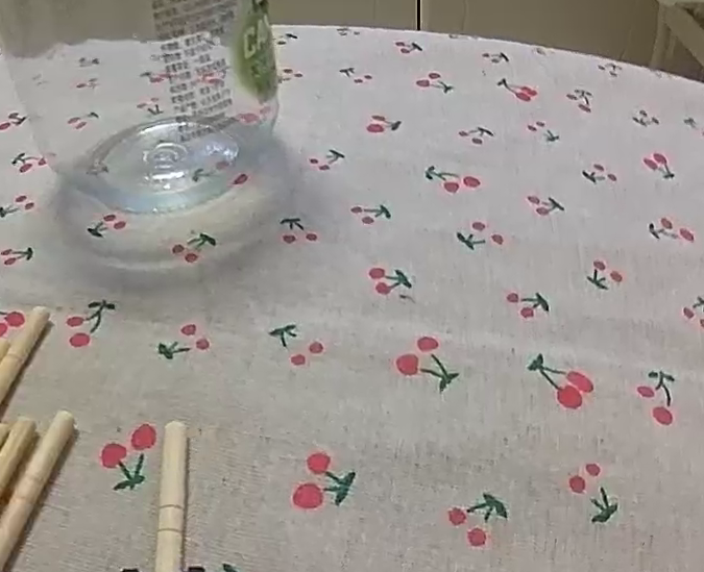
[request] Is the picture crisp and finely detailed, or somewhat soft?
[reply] Somewhat soft
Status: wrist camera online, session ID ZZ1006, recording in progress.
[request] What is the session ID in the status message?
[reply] ZZ1006
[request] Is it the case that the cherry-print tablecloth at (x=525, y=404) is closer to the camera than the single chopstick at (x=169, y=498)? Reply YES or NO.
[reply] NO
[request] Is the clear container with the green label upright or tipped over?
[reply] Upright
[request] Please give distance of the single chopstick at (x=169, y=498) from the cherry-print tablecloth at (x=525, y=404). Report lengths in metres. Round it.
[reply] 0.09 meters
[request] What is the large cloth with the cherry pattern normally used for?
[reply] Covering a table
